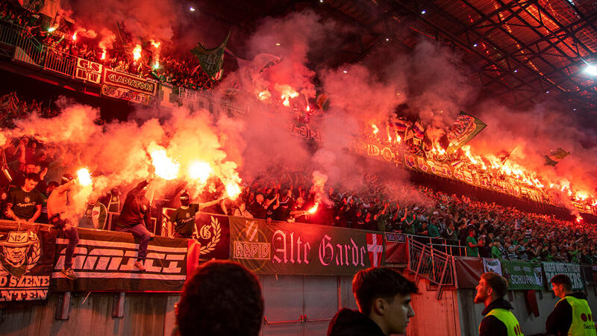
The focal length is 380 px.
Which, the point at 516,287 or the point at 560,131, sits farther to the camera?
the point at 560,131

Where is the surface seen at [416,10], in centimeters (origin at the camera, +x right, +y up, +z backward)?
(451, 602, -1431)

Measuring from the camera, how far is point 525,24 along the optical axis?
16156mm

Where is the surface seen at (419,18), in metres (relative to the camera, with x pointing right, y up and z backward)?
(4.86, 6.00, -15.05)

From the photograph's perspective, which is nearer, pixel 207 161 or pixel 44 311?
pixel 44 311

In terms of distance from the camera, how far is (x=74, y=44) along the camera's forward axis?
11.2m

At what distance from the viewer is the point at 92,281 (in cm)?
628

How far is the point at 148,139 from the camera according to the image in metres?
10.7

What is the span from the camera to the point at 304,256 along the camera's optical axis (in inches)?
362

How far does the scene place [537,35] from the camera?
56.9 feet

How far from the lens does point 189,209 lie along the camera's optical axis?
7.64 metres

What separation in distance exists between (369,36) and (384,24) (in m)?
0.88

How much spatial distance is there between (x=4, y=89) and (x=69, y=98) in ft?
5.34

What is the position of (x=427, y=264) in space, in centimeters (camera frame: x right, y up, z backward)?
(371, -278, -1080)

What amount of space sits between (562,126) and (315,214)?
2309 cm

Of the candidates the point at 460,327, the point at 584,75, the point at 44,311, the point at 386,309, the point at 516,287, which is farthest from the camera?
the point at 584,75

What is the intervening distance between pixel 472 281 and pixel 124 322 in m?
8.63

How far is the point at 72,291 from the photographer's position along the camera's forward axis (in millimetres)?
6117

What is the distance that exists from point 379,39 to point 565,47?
33.2 ft

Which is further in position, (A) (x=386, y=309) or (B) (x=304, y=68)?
(B) (x=304, y=68)

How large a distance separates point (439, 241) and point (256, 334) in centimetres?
1228

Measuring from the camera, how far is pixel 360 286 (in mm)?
2195

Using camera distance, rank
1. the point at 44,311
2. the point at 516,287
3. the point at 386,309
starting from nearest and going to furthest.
the point at 386,309, the point at 44,311, the point at 516,287
